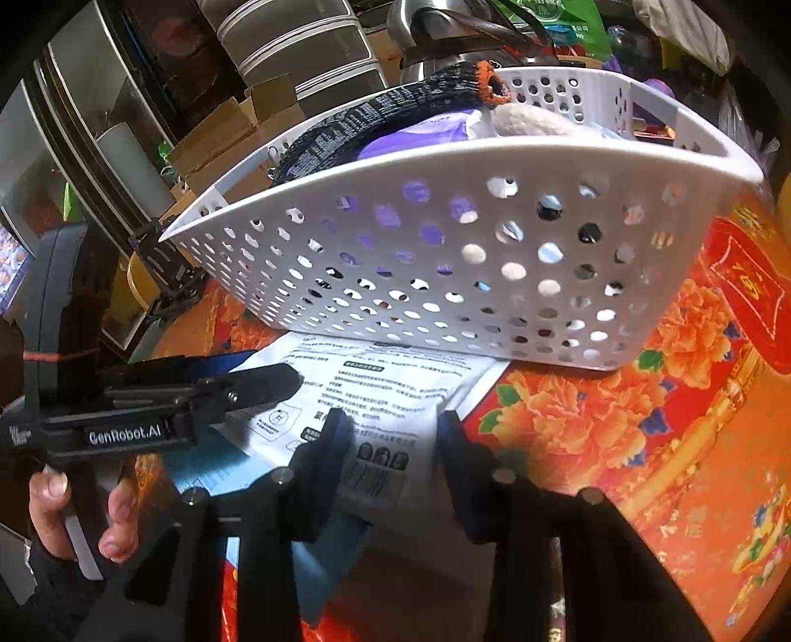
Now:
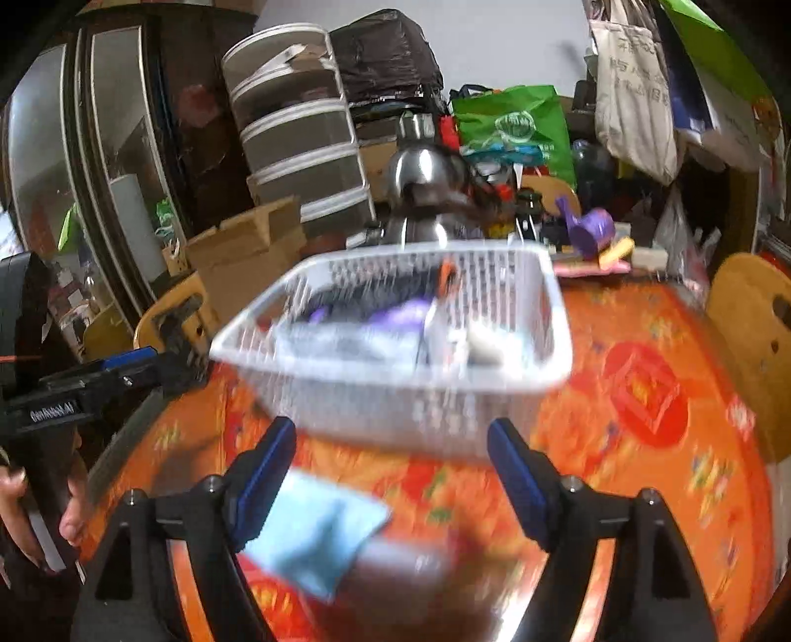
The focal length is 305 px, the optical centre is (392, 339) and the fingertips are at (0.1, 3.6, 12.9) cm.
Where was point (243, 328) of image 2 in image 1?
[216, 203]
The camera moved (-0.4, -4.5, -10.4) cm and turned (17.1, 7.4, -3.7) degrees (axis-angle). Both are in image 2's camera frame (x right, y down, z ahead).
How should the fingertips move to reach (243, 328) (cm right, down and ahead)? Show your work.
Match in image 1: (216, 203)
Lens distortion: too large to triangulate
Estimated depth ≈ 29.5 cm
Right of the camera ≈ -15.7 cm
Down from the camera ≈ -1.1 cm
From the fingertips = (right, down, depth) − fingertips = (-15.7, -1.1, 29.5) − (0.1, 3.6, 12.9) = (-15.8, -4.7, 16.6) cm
Between the fingers? no
